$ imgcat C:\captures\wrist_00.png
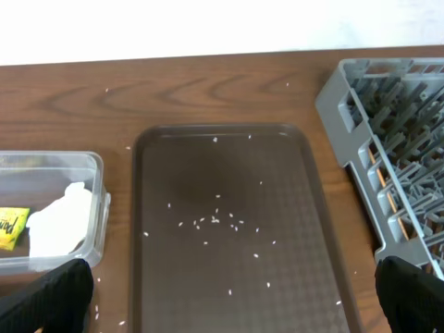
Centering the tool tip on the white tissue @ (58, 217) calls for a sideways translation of 23.2 cm to the left.
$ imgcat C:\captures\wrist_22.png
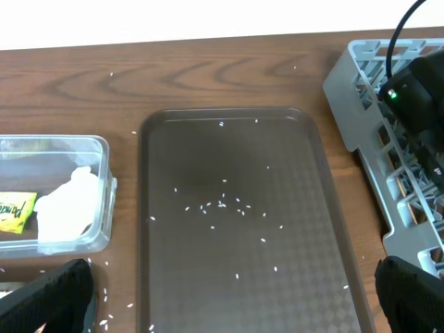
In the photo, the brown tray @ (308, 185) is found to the right of the gripper.
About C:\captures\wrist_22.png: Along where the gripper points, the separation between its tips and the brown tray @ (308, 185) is 35.0 cm.
